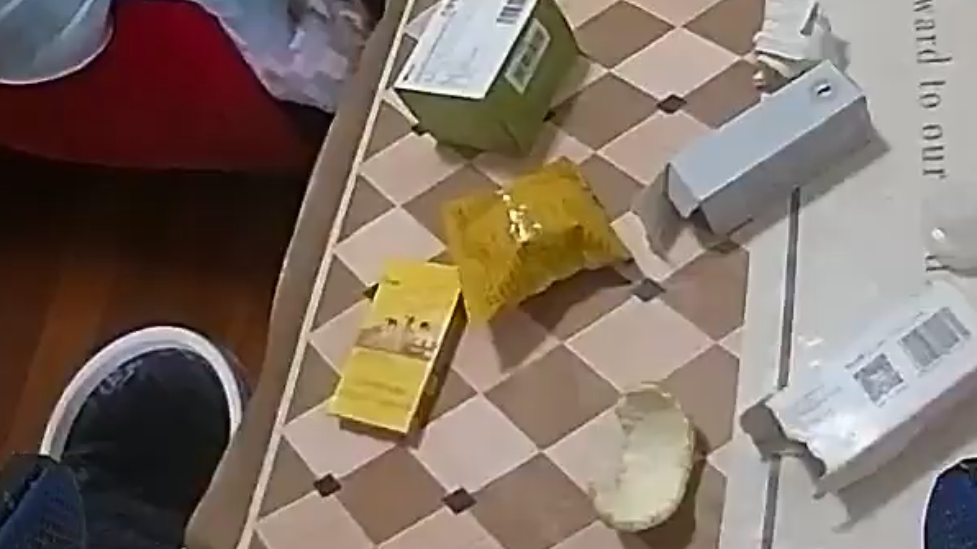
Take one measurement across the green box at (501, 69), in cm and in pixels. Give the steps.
True size ≈ 9.2 cm
Edge pixels: (423, 28), (556, 98)
Size in pixels = sqrt((556 - 423)^2 + (98 - 28)^2) = 150 px
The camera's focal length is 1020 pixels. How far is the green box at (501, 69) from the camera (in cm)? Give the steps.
Distance = focal length * true size / size in pixels = 1020 * 9.2 / 150 = 62.6 cm
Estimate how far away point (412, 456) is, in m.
0.530
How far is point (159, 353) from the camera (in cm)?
90.3
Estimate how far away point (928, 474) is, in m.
0.412
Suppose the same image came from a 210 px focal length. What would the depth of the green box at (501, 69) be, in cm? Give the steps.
Distance = focal length * true size / size in pixels = 210 * 9.2 / 150 = 12.9 cm
